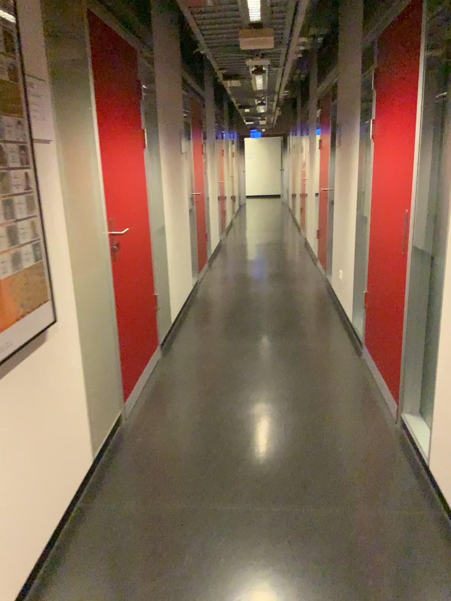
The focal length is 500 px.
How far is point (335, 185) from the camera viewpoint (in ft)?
15.6

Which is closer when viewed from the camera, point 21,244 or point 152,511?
point 21,244

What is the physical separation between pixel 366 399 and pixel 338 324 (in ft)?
4.50

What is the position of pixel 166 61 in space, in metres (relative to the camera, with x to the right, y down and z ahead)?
(-0.47, -1.90, 4.08)

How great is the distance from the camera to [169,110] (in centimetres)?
413

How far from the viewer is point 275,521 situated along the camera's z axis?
78.8 inches

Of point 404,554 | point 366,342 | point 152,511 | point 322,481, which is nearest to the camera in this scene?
point 404,554

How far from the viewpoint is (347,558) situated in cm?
180

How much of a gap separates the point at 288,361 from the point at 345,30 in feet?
8.94

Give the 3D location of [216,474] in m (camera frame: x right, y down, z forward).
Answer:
(-0.04, 0.84, 2.32)

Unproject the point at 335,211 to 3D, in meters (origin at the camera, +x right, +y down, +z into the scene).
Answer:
(1.06, -0.79, 4.78)

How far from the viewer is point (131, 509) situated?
6.90 feet

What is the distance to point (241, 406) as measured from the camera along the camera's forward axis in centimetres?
296

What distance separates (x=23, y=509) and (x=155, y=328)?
6.96ft

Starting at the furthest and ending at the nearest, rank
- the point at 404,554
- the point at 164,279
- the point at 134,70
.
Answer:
the point at 164,279 → the point at 134,70 → the point at 404,554

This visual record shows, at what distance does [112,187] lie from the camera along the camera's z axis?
8.89 feet

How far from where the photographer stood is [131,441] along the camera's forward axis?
2625 mm

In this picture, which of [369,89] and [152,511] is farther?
[369,89]

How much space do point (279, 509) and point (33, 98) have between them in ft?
6.01

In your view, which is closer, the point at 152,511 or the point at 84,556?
the point at 84,556

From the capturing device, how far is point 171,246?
4246 millimetres

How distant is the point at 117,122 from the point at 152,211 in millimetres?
1044

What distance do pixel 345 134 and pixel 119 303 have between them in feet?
8.59
